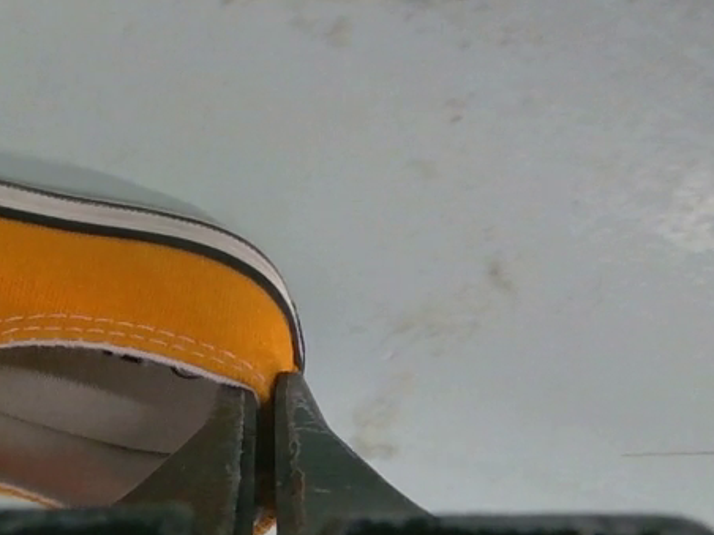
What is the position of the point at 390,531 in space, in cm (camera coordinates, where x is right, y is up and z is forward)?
(0.2, -1.3, 3.3)

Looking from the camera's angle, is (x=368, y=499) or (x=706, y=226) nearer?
(x=368, y=499)

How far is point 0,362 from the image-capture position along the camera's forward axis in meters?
0.167

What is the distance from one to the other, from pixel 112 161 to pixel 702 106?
16.3 cm

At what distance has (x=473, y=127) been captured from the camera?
192 millimetres

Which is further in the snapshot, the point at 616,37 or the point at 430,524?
the point at 616,37

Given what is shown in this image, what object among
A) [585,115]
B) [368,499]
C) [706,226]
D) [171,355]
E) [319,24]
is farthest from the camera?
[706,226]

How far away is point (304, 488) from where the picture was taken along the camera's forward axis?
0.081 meters

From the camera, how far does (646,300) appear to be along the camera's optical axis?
225 millimetres

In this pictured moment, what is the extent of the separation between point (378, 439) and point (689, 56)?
0.472 ft

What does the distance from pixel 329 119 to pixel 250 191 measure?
0.029m

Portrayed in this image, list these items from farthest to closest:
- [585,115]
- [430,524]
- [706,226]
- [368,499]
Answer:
[706,226], [585,115], [368,499], [430,524]

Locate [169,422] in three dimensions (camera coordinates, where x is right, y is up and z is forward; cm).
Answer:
(-4.9, -4.0, 17.1)

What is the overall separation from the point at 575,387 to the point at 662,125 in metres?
0.086

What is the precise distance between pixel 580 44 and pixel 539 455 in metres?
0.135

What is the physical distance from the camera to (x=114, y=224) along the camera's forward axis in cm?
16.6

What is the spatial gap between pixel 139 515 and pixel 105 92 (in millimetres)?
156

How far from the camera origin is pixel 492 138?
0.194 m

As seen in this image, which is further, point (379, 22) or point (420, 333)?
point (420, 333)

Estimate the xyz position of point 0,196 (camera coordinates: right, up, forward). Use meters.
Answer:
(-0.090, 0.018, 0.163)

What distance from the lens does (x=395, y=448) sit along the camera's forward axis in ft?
0.752

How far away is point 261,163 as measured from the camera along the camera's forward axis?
0.183 meters

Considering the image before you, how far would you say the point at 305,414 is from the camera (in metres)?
0.112
